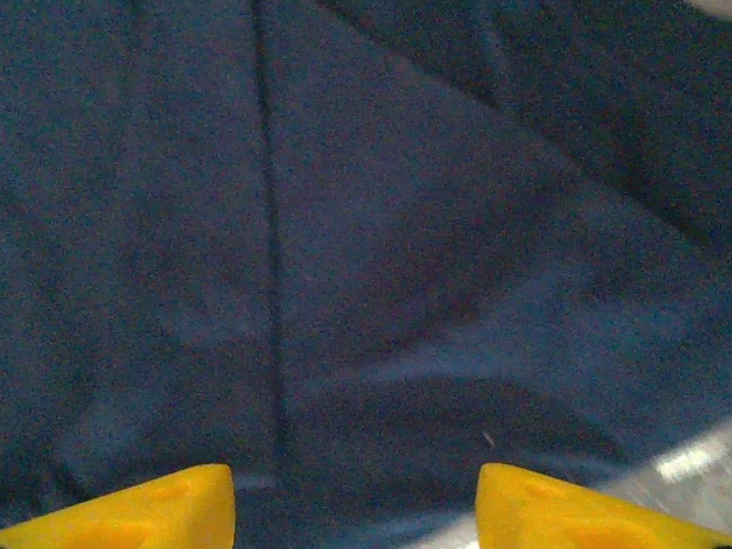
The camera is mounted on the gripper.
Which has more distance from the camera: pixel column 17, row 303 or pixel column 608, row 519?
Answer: pixel column 17, row 303
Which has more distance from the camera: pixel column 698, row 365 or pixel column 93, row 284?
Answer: pixel column 93, row 284
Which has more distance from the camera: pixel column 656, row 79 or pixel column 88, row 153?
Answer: pixel column 88, row 153
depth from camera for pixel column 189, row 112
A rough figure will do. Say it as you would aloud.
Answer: one hundred seventy-eight millimetres
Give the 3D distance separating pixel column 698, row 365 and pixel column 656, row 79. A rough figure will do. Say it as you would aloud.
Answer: eighty-seven millimetres
